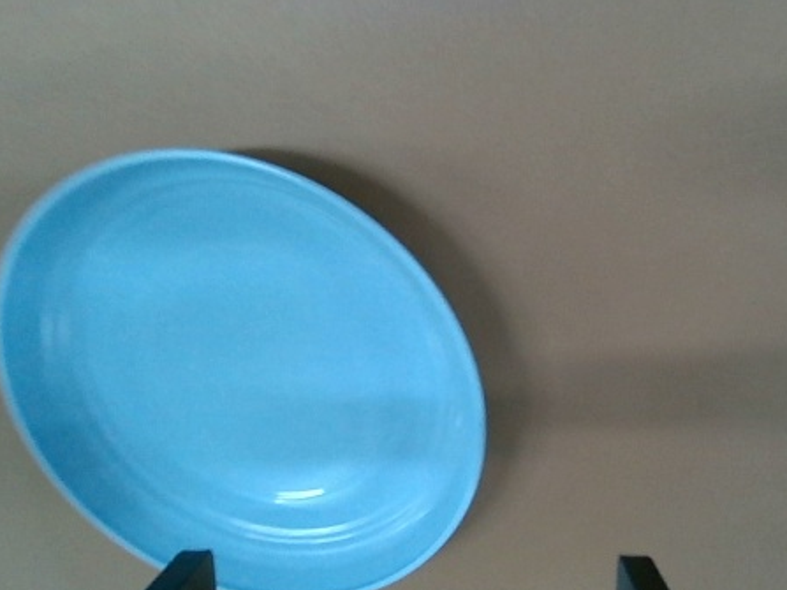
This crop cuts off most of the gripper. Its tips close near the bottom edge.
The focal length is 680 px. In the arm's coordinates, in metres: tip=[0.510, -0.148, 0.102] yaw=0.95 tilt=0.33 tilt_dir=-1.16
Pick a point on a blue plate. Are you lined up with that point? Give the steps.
Blue plate: pixel (238, 374)
Spot straight below the gripper: (477, 393)
Error right in the image: about -0.102 m
Error up in the image: about -0.007 m, after correcting for the viewing angle (in raw pixels, the point is above the landing spot)
Image right, in the arm's axes = (cos(yaw), sin(yaw)) = (cos(0.95), sin(0.95)) = (0.582, 0.813)
Image up, in the arm's axes = (-sin(yaw), cos(yaw)) = (-0.813, 0.582)
Move = error right * image right + error up * image up = -0.102 * (0.582, 0.813) + (-0.007) * (-0.813, 0.582) = (-0.054, -0.087) m
Target = tip + move = (0.510, -0.148) + (-0.054, -0.087) = (0.456, -0.235) m
Length of the move = sqrt((-0.054)^2 + (-0.087)^2) = 0.102 m
Lined up (within 0.02 m)? 0.102 >= 0.02, so no
